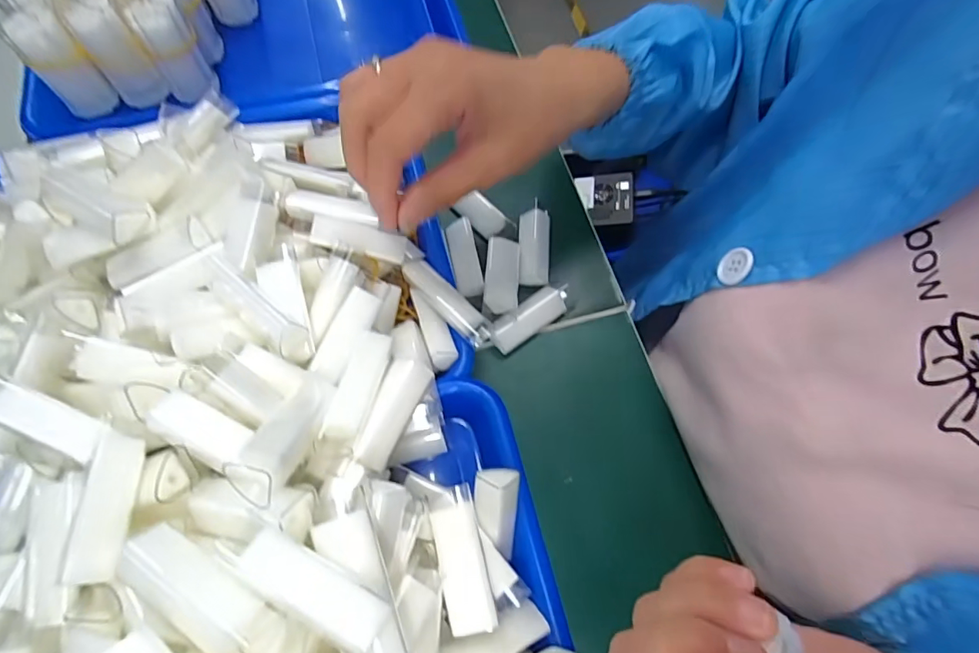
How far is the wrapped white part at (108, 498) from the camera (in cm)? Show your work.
Opposite edges: (120, 432), (82, 585)
Physical span: about 6.6 cm
Apparent span = sqrt((120 - 82)^2 + (585 - 432)^2) = 158 px
Focal length: about 490 px
Distance = focal length * physical span / apparent span = 490 * 6.6 / 158 = 20.5 cm
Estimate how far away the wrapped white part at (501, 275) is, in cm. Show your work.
Opposite edges: (502, 237), (500, 314)
Physical span: about 5.3 cm
Apparent span = sqrt((502 - 500)^2 + (314 - 237)^2) = 77 px
Distance = focal length * physical span / apparent span = 490 * 5.3 / 77 = 33.7 cm
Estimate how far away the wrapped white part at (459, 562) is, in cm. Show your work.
Opposite edges: (454, 491), (484, 633)
Physical span: about 6.9 cm
Apparent span = sqrt((484 - 454)^2 + (633 - 491)^2) = 145 px
Distance = focal length * physical span / apparent span = 490 * 6.9 / 145 = 23.3 cm
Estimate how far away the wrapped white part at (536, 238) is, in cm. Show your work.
Opposite edges: (535, 198), (535, 287)
Physical span: about 6.4 cm
Apparent span = 287 - 198 = 89 px
Distance = focal length * physical span / apparent span = 490 * 6.4 / 89 = 35.2 cm
